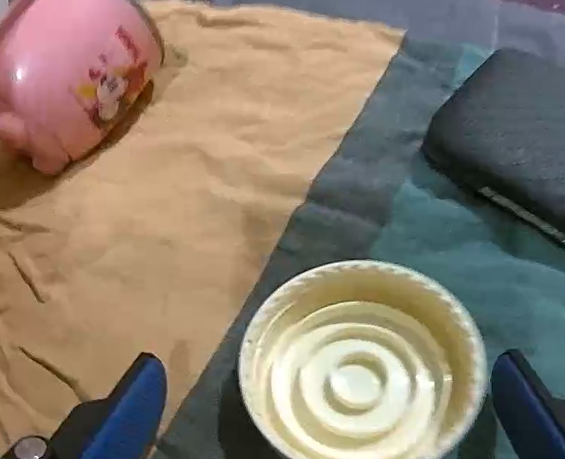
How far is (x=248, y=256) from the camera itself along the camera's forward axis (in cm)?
14.5

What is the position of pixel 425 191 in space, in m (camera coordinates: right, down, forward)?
(0.048, -0.013, 0.152)

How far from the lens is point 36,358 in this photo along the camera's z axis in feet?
0.42

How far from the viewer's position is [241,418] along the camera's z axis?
116 millimetres

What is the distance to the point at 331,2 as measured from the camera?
0.785 ft

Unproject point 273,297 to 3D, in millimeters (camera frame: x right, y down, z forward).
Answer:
(-2, 18, 123)

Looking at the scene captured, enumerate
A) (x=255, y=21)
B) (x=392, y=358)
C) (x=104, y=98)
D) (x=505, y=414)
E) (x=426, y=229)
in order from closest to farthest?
(x=505, y=414), (x=392, y=358), (x=426, y=229), (x=104, y=98), (x=255, y=21)

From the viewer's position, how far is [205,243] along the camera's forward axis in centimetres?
14.9

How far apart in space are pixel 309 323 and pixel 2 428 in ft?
0.33

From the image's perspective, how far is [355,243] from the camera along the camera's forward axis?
14.4 cm

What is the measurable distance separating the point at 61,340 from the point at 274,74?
0.14m

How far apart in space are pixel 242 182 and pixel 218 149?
0.02 m

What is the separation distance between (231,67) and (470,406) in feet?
0.56

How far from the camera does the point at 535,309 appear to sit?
12.2 cm

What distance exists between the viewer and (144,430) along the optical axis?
9.9 centimetres

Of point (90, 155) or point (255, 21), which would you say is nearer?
point (90, 155)

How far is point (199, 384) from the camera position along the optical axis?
4.83 inches

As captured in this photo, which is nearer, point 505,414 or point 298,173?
point 505,414

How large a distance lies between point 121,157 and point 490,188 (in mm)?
142

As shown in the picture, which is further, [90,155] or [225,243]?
[90,155]

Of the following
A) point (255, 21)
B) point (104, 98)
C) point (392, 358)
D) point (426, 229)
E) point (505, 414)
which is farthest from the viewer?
point (255, 21)

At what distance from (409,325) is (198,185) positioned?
0.289 ft

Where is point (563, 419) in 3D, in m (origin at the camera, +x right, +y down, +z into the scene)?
(0.055, 0.039, 0.074)
